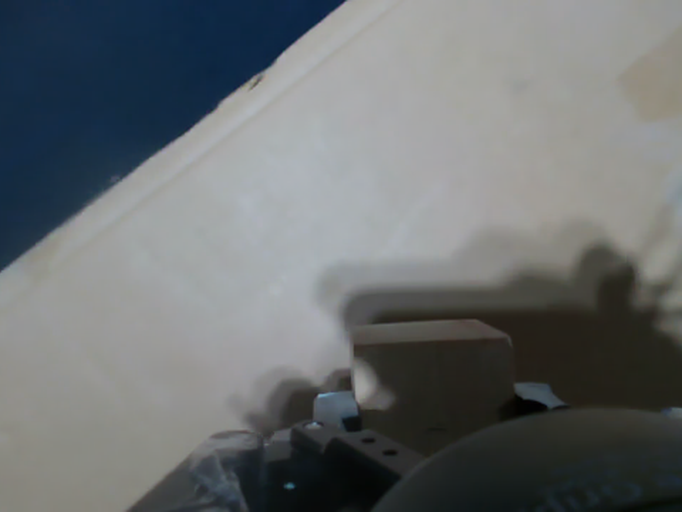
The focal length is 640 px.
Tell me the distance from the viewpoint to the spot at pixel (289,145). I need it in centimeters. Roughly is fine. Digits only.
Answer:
31
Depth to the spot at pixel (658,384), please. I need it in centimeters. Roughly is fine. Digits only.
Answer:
33
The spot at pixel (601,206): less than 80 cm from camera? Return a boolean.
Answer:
True
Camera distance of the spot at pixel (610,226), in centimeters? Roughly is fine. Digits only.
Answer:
32
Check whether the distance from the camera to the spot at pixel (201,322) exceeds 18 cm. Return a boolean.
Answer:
True
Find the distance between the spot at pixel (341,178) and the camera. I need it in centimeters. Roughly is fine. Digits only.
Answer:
31
